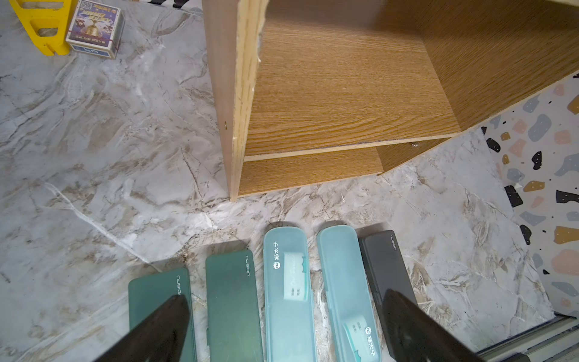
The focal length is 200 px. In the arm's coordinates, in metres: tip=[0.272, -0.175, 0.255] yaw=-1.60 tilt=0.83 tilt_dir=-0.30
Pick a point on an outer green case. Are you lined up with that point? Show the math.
Outer green case: pixel (234, 331)
Going straight down, the gripper lands at: (244, 273)
Gap right in the picture ~ -0.009 m
Gap up in the picture ~ -0.067 m
Picture right, in the arm's axes = (cos(yaw), sin(yaw)) = (cos(-1.60), sin(-1.60)) = (-0.029, -1.000)
Picture up, in the arm's axes = (-sin(yaw), cos(yaw)) = (1.000, -0.029)
Move = gap right * picture right + gap up * picture up = -0.009 * (-0.029, -1.000) + (-0.067) * (1.000, -0.029) = (-0.067, 0.011) m
Goal = tip + move = (0.272, -0.175) + (-0.067, 0.011) = (0.205, -0.164) m
Length of the move = sqrt((-0.067)**2 + 0.011**2) = 0.068 m
Lined up (within 0.02 m)? 0.068 >= 0.02, so no
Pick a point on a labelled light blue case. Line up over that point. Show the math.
Labelled light blue case: pixel (290, 335)
Going straight down, the gripper lands at: (244, 273)
Gap right in the picture ~ 0.072 m
Gap up in the picture ~ -0.080 m
Picture right, in the arm's axes = (cos(yaw), sin(yaw)) = (cos(-1.60), sin(-1.60)) = (-0.029, -1.000)
Picture up, in the arm's axes = (-sin(yaw), cos(yaw)) = (1.000, -0.029)
Move = gap right * picture right + gap up * picture up = 0.072 * (-0.029, -1.000) + (-0.080) * (1.000, -0.029) = (-0.082, -0.070) m
Goal = tip + move = (0.272, -0.175) + (-0.082, -0.070) = (0.190, -0.245) m
Length of the move = sqrt((-0.082)**2 + (-0.070)**2) = 0.108 m
Lined up to begin with (within 0.02 m)? 0.108 >= 0.02, so no
